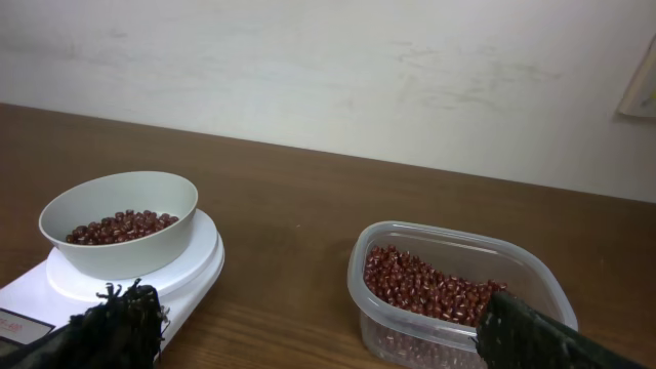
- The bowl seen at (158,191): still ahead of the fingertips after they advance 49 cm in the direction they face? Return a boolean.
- False
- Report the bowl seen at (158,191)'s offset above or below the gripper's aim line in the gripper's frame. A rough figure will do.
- Down 8 cm
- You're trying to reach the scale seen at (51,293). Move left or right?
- Left
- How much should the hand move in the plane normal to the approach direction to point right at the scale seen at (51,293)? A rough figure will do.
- Left 23 cm / down 12 cm
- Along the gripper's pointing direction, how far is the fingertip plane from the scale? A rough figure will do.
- 14 cm
